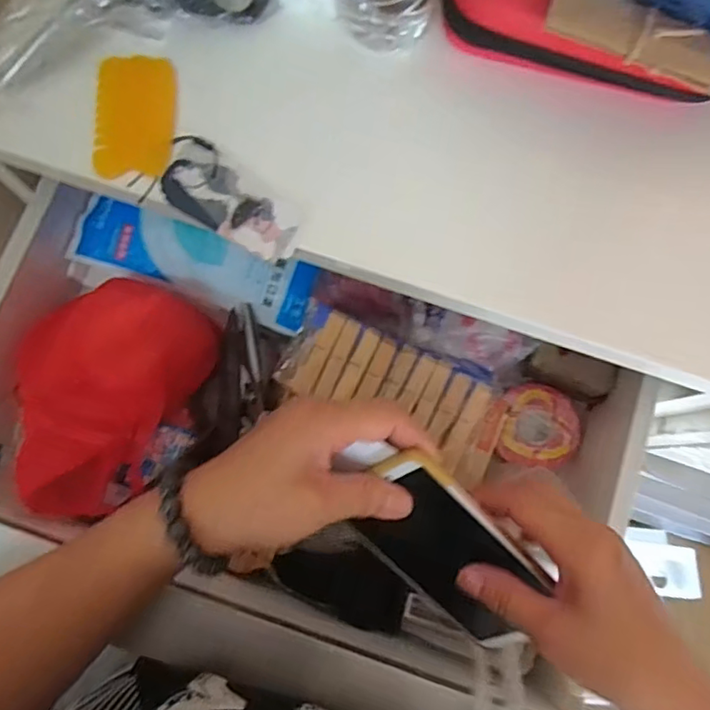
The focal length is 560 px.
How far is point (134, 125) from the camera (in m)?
0.387
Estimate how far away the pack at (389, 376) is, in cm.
43.6
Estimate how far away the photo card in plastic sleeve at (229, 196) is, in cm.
38.5
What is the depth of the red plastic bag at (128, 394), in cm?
43.8
